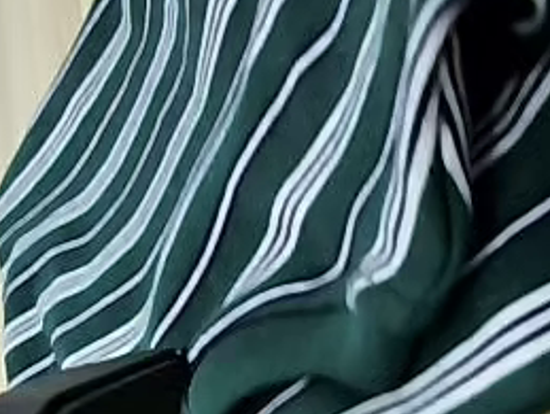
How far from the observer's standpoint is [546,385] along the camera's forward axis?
0.340 feet

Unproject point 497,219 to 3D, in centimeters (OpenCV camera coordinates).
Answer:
(4.1, 0.2, 11.5)

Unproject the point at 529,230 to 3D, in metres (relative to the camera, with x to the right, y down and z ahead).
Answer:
(0.045, 0.004, 0.110)

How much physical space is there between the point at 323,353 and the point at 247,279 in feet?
0.129

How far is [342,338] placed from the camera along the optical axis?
0.140 m

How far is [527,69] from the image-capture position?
114 mm

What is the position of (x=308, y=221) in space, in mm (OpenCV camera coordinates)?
(8, 4, 159)

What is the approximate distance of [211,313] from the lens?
189 millimetres

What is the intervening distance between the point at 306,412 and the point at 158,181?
10.9cm

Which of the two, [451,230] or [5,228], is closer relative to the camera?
[451,230]

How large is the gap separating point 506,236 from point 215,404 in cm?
9.9

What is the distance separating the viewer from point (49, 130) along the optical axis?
33.3 cm

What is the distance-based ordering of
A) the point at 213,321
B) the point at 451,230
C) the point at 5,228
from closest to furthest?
the point at 451,230, the point at 213,321, the point at 5,228

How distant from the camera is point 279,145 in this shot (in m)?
0.173

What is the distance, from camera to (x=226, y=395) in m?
0.173

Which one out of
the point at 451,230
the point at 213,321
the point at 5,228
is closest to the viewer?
the point at 451,230

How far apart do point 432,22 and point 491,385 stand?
6.6 centimetres

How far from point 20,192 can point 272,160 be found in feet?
0.731

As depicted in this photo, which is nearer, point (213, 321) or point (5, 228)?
point (213, 321)

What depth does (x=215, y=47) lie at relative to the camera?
0.206 metres

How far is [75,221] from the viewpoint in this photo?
0.958 feet

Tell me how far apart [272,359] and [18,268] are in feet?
0.713
